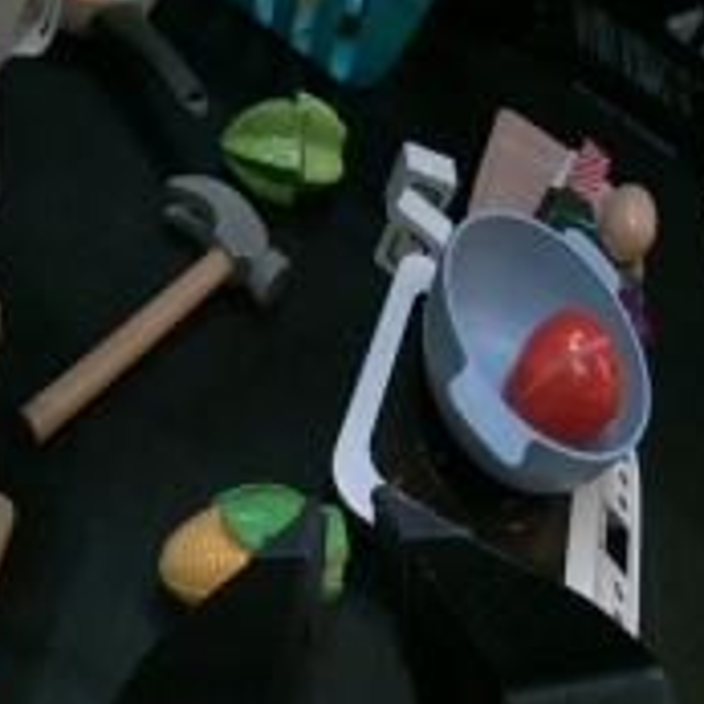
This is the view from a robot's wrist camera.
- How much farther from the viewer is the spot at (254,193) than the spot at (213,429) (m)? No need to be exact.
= 0.07
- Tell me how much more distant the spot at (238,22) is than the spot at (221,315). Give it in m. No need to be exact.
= 0.11
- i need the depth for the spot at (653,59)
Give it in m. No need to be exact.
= 0.61
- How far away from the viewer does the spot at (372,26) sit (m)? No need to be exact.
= 0.39
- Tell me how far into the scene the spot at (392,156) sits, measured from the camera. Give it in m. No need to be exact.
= 0.41
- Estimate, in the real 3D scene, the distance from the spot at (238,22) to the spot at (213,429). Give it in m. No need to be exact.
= 0.23
